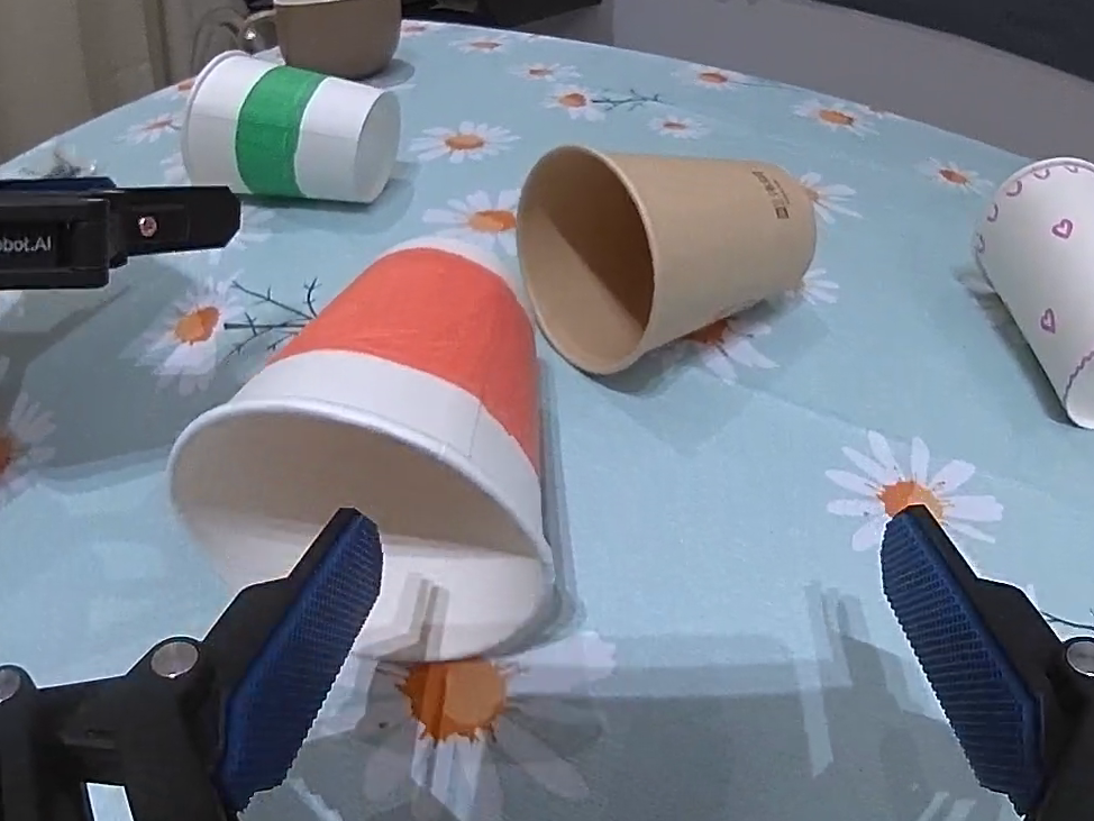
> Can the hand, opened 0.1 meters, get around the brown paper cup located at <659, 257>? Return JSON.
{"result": true}
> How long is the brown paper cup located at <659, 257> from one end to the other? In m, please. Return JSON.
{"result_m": 0.100}
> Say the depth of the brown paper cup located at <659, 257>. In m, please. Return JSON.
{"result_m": 0.184}
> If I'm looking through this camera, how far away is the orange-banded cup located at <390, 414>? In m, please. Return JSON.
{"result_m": 0.108}
